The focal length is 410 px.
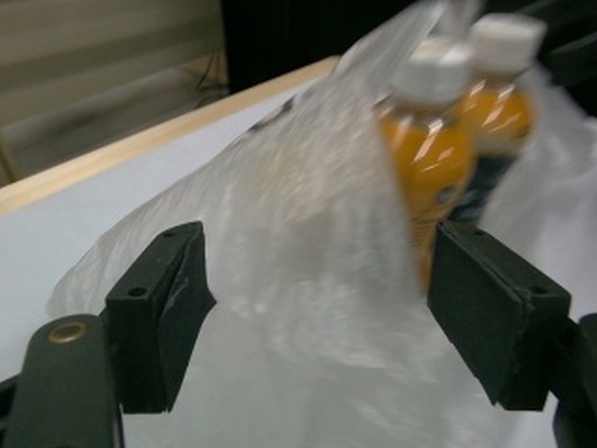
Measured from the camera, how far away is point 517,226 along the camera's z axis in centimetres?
35.4

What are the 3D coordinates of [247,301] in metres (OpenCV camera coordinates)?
(-0.033, 0.050, 0.261)

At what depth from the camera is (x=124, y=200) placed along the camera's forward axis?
1.113 ft

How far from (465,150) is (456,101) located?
0.022 m

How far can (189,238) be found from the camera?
0.314 feet

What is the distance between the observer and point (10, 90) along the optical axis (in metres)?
1.220

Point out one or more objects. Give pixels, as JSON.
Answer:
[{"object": "bag", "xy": [305, 213]}]

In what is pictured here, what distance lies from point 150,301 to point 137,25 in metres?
1.716

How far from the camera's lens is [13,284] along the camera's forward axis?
26.6cm

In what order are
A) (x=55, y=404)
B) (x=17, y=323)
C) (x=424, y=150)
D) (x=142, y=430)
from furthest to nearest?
(x=17, y=323) > (x=142, y=430) > (x=424, y=150) > (x=55, y=404)

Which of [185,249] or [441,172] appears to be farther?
[441,172]

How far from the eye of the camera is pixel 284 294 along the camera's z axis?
10.30 inches

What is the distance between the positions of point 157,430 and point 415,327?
0.529 ft

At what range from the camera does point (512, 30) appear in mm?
192

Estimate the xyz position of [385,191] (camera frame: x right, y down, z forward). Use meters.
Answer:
(0.039, -0.015, 0.187)

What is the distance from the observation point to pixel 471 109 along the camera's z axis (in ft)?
0.685

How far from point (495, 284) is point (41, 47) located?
1560 mm

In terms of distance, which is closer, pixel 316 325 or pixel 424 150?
pixel 424 150
